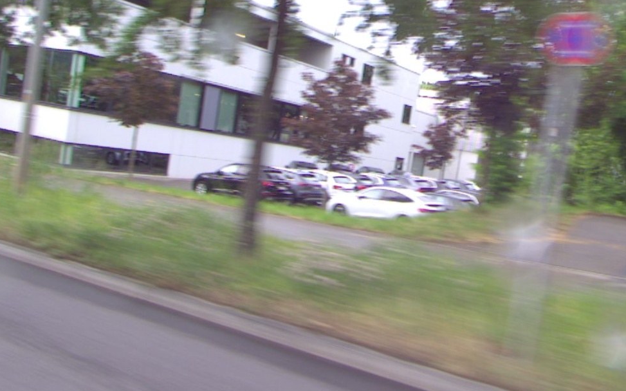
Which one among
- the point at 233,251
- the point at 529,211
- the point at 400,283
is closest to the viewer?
the point at 400,283

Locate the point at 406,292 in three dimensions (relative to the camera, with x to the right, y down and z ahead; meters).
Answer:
(0.98, 0.97, 6.48)

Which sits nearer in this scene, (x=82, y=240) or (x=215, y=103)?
(x=82, y=240)

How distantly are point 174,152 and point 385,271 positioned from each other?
30.2 m

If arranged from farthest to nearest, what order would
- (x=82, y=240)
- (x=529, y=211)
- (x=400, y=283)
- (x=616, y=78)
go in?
(x=616, y=78)
(x=529, y=211)
(x=82, y=240)
(x=400, y=283)

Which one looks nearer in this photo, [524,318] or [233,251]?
[524,318]

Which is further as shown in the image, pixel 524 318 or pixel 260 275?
pixel 260 275

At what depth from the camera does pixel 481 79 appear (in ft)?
53.1

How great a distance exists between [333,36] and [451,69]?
13.7 feet

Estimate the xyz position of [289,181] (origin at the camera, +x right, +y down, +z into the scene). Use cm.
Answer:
(-95, -61, 2883)

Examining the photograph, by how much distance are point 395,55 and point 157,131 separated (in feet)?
83.2

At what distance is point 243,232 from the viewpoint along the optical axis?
8542 mm

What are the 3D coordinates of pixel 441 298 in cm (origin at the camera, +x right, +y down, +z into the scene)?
(130, 100, 627)

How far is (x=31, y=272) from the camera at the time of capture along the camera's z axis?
8.02 m

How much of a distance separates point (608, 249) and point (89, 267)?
31.3 feet

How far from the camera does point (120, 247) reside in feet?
27.2

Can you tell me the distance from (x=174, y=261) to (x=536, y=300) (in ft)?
13.7

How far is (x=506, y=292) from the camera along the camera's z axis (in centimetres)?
631

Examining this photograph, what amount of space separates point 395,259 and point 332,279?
0.78 m

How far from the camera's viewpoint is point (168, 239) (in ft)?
29.5

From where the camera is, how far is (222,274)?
23.8 ft

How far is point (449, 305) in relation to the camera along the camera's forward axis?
6.11m

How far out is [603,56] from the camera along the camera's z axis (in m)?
4.78
